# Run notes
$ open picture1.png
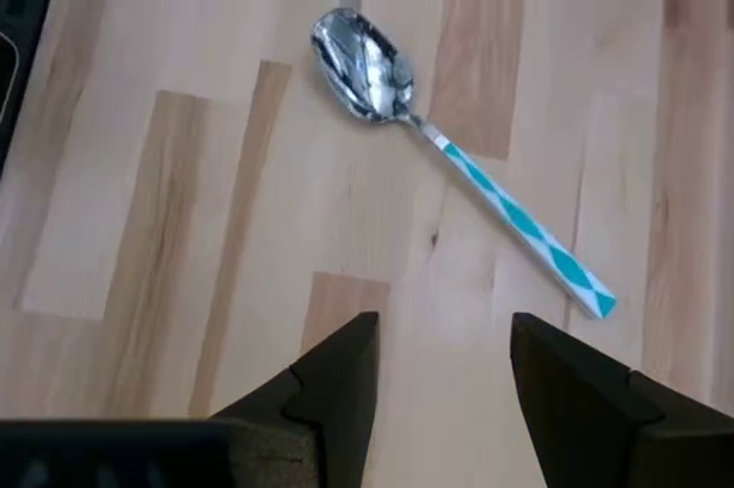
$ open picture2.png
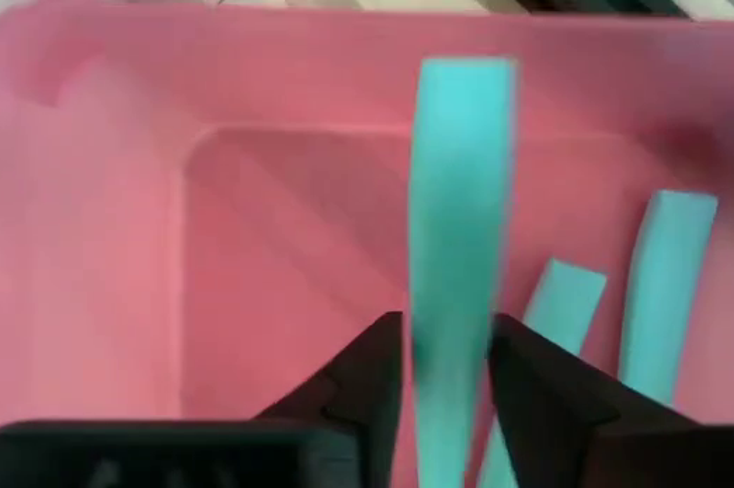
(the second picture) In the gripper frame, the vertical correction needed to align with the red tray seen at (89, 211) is 0.6 inches up.
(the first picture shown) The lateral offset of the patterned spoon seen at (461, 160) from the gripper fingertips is 0.7 inches right.
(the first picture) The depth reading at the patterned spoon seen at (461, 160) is 8.9 inches.
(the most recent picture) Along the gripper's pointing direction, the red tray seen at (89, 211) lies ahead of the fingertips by 2.1 inches.
